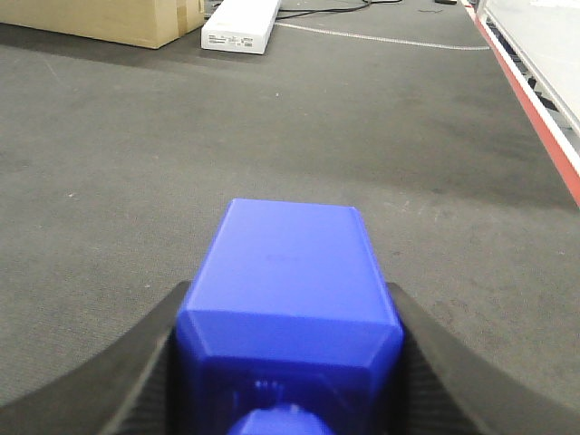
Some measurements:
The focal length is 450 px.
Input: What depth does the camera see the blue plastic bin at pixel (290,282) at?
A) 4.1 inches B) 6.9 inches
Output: A) 4.1 inches
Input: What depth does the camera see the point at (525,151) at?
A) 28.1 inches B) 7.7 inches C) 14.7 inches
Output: A) 28.1 inches
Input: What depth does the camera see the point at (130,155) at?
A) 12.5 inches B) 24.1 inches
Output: B) 24.1 inches
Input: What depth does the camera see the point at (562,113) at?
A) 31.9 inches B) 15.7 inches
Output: A) 31.9 inches
